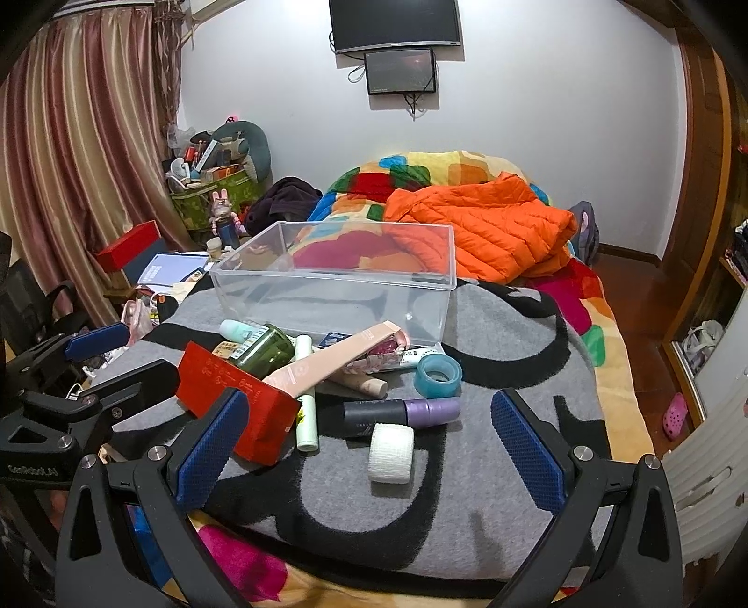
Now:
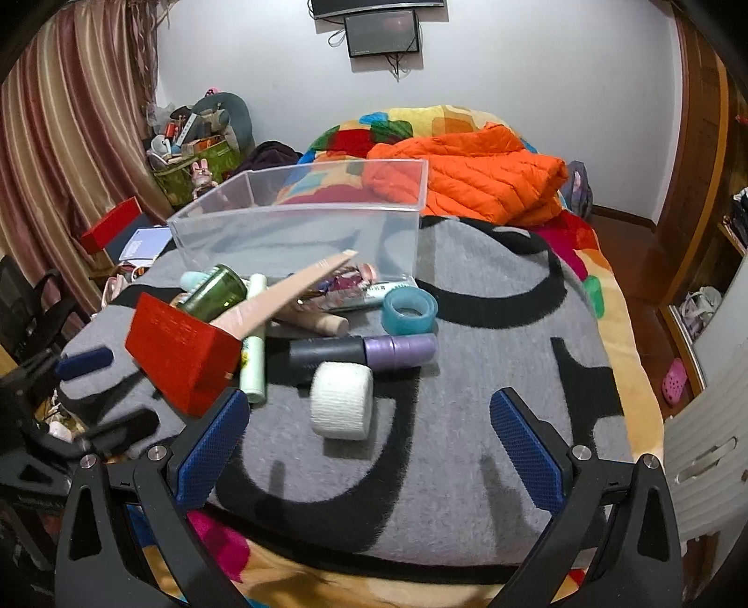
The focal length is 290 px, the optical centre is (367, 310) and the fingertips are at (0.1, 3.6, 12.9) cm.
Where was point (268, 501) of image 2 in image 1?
[324, 532]
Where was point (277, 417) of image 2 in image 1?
[329, 464]
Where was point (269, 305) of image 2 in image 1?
[321, 369]
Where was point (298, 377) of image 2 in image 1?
[350, 433]
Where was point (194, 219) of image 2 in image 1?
[237, 273]
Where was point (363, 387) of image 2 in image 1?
[410, 444]
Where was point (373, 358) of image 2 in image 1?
[412, 418]
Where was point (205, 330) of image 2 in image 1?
[268, 391]
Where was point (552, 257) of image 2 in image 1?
[559, 320]
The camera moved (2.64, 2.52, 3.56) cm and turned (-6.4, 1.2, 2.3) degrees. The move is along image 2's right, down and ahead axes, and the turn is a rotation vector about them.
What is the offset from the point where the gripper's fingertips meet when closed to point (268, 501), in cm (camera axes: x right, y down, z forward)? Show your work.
Same point in image 1: (324, 532)
Lens distortion: too large to triangulate
Estimated depth ≈ 11.7 cm
Right of the camera ≈ -5.0 cm
Down from the camera ≈ 9.7 cm
From the fingertips = (right, down, depth) − fingertips = (-5.0, 9.7, 11.7) − (0.1, 3.6, 12.9) = (-5.1, 6.1, -1.2) cm
Would the fingertips close on that exact spot? no
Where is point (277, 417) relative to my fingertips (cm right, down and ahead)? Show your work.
Same point in image 1: (329, 464)
Lens distortion: too large to triangulate
Estimated depth ≈ 15.5 cm
Right of the camera ≈ -5.3 cm
Down from the camera ≈ 6.3 cm
From the fingertips = (right, down, depth) − fingertips = (-5.3, 6.3, 15.5) − (0.1, 3.6, 12.9) = (-5.4, 2.7, 2.6) cm
Would the fingertips close on that exact spot? no
